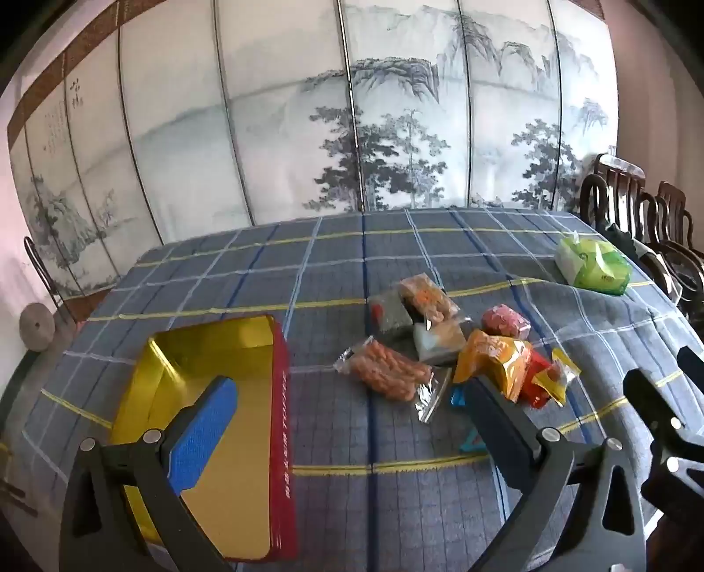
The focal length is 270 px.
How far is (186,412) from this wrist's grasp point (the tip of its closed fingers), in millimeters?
79

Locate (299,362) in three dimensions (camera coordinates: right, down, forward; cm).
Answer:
(-5.6, 7.0, 29.0)

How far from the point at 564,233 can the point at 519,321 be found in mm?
450

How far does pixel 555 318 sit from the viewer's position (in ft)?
0.942

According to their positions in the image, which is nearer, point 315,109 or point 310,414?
point 310,414

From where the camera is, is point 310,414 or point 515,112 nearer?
point 310,414

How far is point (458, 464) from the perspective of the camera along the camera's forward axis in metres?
0.179

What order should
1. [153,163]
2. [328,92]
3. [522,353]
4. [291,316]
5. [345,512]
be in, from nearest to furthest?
[345,512]
[522,353]
[291,316]
[328,92]
[153,163]

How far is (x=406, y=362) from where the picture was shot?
252 millimetres

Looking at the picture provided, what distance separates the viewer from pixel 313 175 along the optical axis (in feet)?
3.291

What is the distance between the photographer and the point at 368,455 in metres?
0.198

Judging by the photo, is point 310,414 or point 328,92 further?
point 328,92

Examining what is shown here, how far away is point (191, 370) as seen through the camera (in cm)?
28.6

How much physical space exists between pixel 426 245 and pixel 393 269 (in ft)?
0.347

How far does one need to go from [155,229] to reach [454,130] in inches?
57.06

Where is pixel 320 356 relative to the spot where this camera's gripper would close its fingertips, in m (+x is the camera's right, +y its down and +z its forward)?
(-0.033, 0.028, 0.164)

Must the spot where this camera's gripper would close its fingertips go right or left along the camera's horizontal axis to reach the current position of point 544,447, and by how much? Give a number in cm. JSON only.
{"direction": "right", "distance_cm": 5.6}

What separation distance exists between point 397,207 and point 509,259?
2.479ft

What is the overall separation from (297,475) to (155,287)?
0.498m

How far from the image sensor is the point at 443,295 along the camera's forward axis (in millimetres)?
304

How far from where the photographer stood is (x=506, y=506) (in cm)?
13.8

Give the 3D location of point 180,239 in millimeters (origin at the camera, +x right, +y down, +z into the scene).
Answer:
(-835, -291, 1114)

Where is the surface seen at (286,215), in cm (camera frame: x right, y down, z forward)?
(-28.2, -36.4, 112.1)

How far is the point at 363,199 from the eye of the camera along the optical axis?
1.058 meters

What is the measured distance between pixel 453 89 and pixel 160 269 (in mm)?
1198

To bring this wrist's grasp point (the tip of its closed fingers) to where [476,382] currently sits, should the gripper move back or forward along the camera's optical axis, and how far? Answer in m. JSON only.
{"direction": "back", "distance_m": 0.037}

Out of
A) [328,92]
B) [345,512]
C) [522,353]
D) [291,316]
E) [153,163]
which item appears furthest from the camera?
[153,163]
